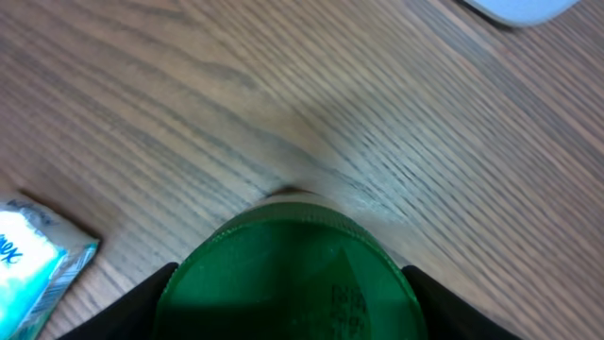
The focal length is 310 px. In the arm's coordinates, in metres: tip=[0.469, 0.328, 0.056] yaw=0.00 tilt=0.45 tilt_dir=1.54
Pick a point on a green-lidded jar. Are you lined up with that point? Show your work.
Green-lidded jar: at (290, 277)
Spot straight below the gripper: (298, 281)
Offset right in the image ≈ -0.002 m
Offset up in the image ≈ 0.009 m
Image right, in the arm's axes = (cos(yaw), sin(yaw)) = (cos(0.00), sin(0.00)) = (1.000, 0.000)
Image up, in the arm's axes = (-sin(yaw), cos(yaw)) = (0.000, 1.000)
Move = offset right × image right + offset up × image up = -0.002 × (1.000, 0.000) + 0.009 × (0.000, 1.000) = (-0.002, 0.009) m
New position = tip + move = (0.469, 0.328) + (-0.002, 0.009) = (0.467, 0.337) m
Distance to move = √((-0.002)² + 0.009²) = 0.009 m
Lined up (within 0.02 m)? 0.009 < 0.02, so yes
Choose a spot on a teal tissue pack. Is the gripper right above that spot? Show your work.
Teal tissue pack: at (47, 249)
Spot straight below the gripper: (298, 281)
Offset right in the image ≈ -0.107 m
Offset up in the image ≈ 0.001 m
Image right, in the arm's axes = (cos(yaw), sin(yaw)) = (cos(0.00), sin(0.00)) = (1.000, 0.000)
Image up, in the arm's axes = (-sin(yaw), cos(yaw)) = (0.000, 1.000)
Move = offset right × image right + offset up × image up = -0.107 × (1.000, 0.000) + 0.001 × (0.000, 1.000) = (-0.107, 0.001) m
New position = tip + move = (0.469, 0.328) + (-0.107, 0.001) = (0.362, 0.329) m
Distance to move = √((-0.107)² + 0.001²) = 0.107 m
Lined up (within 0.02 m)? 0.107 ≥ 0.02, so no
